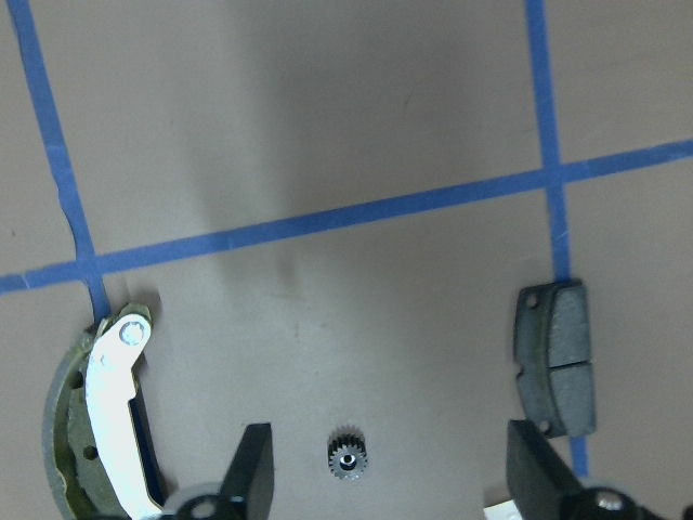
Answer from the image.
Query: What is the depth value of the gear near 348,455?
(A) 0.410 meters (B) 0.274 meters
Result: B
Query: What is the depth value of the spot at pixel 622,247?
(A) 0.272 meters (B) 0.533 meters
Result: A
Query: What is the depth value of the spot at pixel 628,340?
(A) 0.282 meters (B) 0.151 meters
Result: A
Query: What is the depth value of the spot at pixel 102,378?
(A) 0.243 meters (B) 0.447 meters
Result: A
